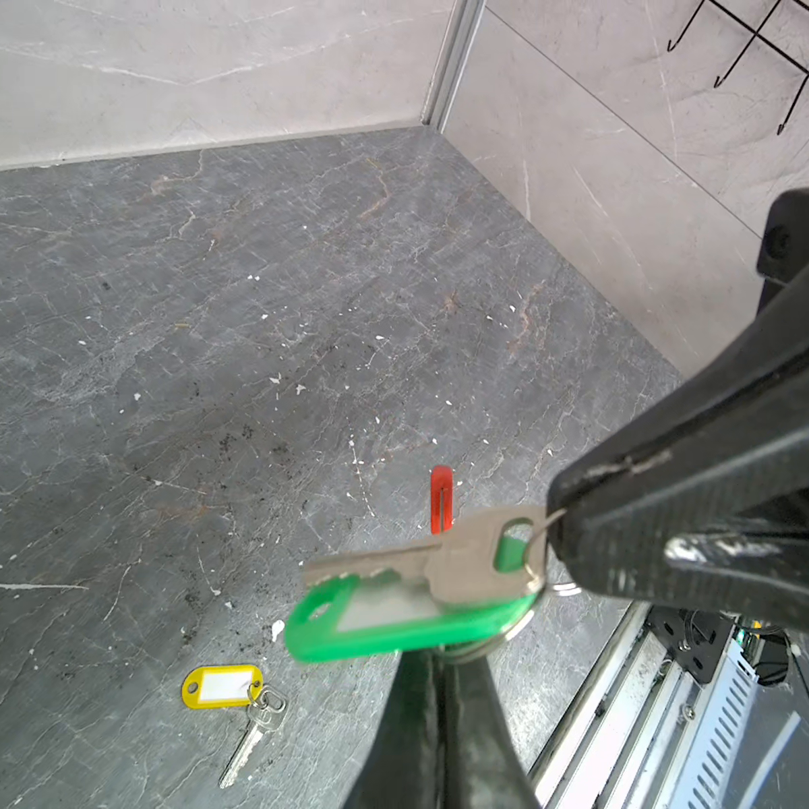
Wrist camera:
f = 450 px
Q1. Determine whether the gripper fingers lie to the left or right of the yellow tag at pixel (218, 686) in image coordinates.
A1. right

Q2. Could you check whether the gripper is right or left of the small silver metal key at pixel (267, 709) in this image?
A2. right

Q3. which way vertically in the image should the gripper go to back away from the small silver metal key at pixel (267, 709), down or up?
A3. up

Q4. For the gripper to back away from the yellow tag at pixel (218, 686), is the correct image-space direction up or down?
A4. up

